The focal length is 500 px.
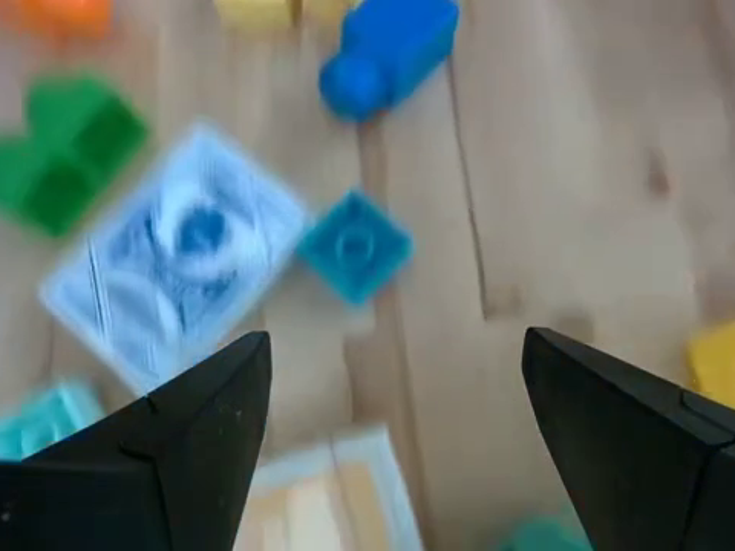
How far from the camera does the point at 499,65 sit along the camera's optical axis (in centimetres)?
22.5

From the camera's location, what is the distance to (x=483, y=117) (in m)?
0.22

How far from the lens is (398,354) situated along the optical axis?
19.9 cm

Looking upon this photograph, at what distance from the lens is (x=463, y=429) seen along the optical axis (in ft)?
0.63

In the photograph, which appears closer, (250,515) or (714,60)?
(250,515)

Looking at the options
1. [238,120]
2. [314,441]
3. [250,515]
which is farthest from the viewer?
[238,120]

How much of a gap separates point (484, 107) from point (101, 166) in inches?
6.53

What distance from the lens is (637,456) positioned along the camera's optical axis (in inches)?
2.79

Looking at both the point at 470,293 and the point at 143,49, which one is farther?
the point at 143,49

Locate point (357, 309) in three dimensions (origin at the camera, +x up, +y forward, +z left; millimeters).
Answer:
(-14, 202, 4)

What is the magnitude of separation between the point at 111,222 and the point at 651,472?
0.629ft

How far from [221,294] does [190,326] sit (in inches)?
0.63

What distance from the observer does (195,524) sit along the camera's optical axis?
68 millimetres

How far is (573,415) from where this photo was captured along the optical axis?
0.286 feet

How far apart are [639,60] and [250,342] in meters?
0.22

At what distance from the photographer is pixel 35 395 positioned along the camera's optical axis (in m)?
0.20

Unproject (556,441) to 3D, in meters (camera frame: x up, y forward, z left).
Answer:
(-0.031, 0.094, -0.035)
